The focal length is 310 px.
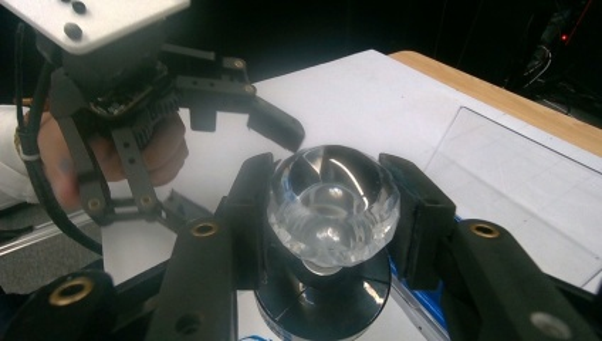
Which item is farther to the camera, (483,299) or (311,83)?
(311,83)

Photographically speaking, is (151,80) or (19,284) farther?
(19,284)

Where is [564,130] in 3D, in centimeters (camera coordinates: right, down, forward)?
(35.3, -5.4, 41.0)

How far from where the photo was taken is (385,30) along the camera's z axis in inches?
57.00

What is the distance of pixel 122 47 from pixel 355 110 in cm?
32.6

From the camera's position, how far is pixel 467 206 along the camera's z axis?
0.296 meters

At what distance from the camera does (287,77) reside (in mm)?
514

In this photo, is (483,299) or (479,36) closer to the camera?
(483,299)

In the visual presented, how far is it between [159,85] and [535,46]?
1983mm

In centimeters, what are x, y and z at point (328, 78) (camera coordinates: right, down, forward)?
(4.6, -15.0, 50.6)

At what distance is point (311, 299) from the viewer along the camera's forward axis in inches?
3.50

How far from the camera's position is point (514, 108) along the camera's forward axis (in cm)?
45.2

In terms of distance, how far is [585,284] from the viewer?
0.768 ft

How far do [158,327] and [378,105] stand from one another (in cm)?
42.9

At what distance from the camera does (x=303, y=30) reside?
4.025 ft

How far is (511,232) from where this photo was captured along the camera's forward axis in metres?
0.272

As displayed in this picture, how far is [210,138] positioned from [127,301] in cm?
34.5
